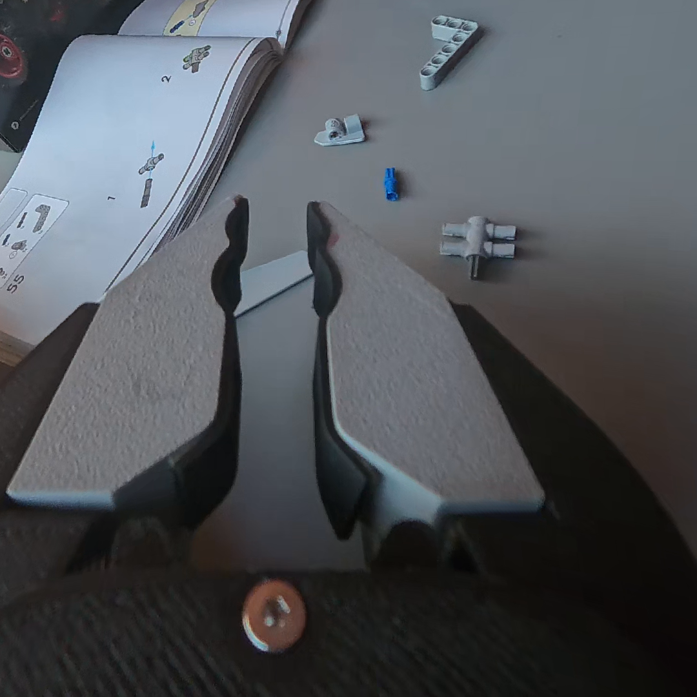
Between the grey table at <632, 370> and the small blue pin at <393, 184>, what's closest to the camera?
Going with the grey table.
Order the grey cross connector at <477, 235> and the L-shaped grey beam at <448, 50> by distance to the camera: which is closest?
That would be the grey cross connector.
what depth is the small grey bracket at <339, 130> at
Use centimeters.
Depth: 21.9 cm.
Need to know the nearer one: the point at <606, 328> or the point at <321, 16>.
It looks like the point at <606, 328> is nearer.
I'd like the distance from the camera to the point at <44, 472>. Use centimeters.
Looks like 6.6 cm.
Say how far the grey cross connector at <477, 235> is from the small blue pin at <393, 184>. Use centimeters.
Best guess: 4.1 cm.
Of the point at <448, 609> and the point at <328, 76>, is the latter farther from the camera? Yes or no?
yes
